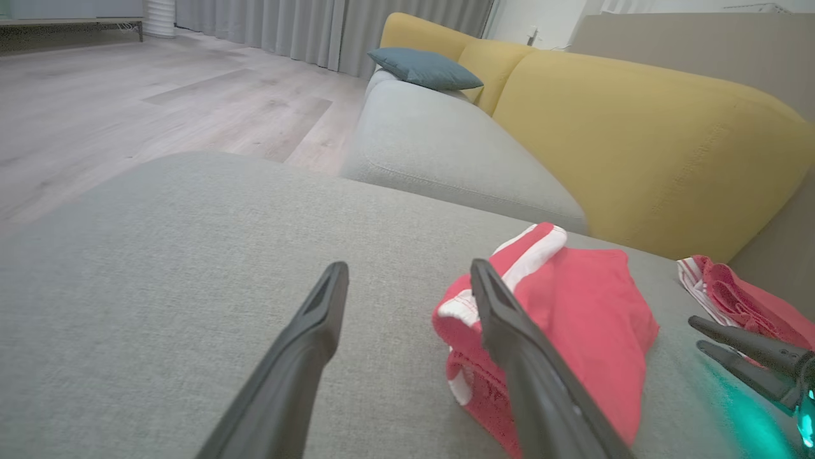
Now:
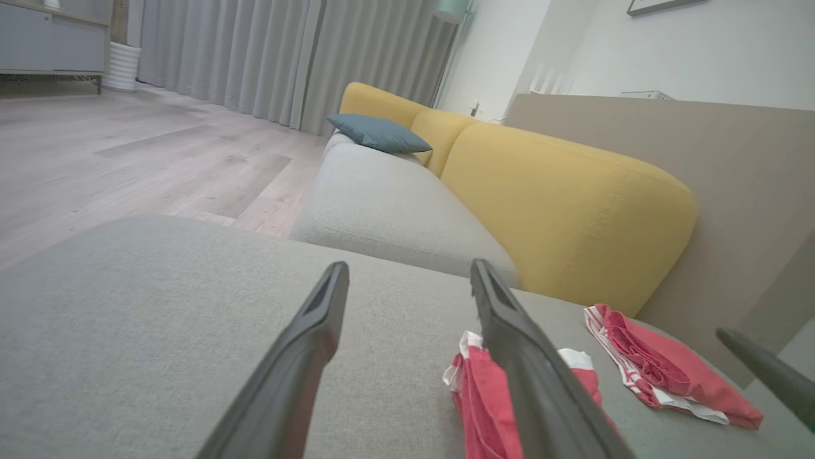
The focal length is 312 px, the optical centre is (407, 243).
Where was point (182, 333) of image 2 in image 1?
[244, 271]
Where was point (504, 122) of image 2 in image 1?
[570, 50]
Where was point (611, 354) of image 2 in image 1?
[710, 311]
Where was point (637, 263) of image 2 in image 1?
[732, 212]
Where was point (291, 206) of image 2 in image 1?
[335, 151]
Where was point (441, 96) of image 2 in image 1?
[492, 24]
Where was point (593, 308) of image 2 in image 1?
[690, 260]
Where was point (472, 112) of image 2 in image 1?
[529, 41]
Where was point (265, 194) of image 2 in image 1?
[308, 139]
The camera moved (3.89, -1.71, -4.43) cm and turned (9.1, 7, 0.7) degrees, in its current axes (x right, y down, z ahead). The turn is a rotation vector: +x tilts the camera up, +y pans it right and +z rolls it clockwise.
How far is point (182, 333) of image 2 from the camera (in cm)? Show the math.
In image 1: (244, 271)
Lens distortion: small
Without the rotation = (244, 271) rotated by (-9.1, -7, -0.7) degrees = (187, 329)
Parallax in x = 187 - 182 = 5 px, too small to triangulate
Depth by eye ≈ 25.7 cm
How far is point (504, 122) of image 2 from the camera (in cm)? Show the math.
In image 1: (570, 50)
Lens distortion: small
Without the rotation = (570, 50) rotated by (-9.1, -7, -0.7) degrees = (512, 119)
Parallax in x = 512 - 504 = 8 px, too small to triangulate
Depth by eye ≈ 187.5 cm
